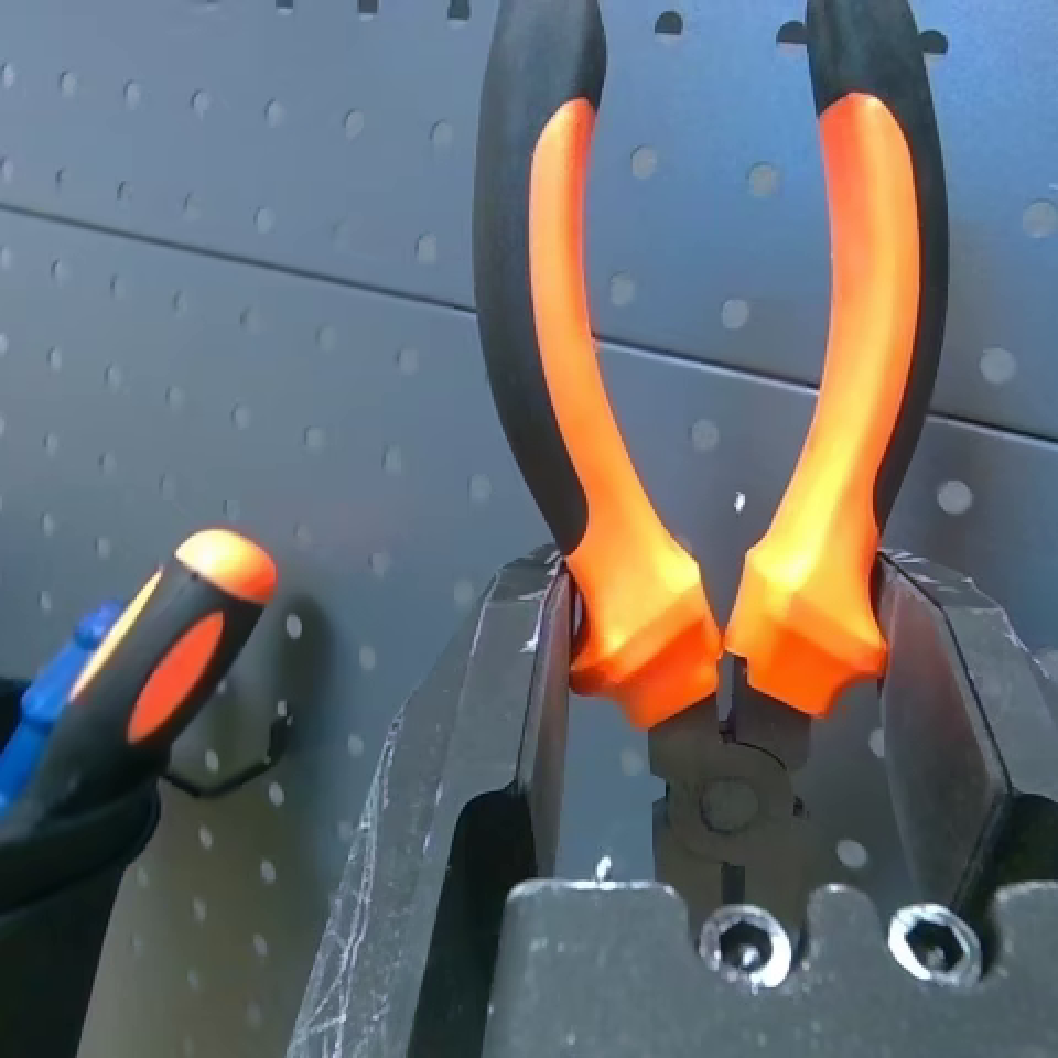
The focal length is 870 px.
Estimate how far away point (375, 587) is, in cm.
21.7
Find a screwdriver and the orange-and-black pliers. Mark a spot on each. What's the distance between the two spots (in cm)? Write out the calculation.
Screwdriver: at (177, 638), depth ≈ 19.1 cm
Orange-and-black pliers: at (801, 638), depth ≈ 12.3 cm
Gap across the image ≈ 12.6 cm
Depth gap = 19.1 − 12.3 = 6.8 cm
Distance = √(gap across the image² + depth gap²) = √(12.6² + 6.8²) = 14.3 cm
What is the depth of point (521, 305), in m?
0.110
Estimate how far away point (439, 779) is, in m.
0.088
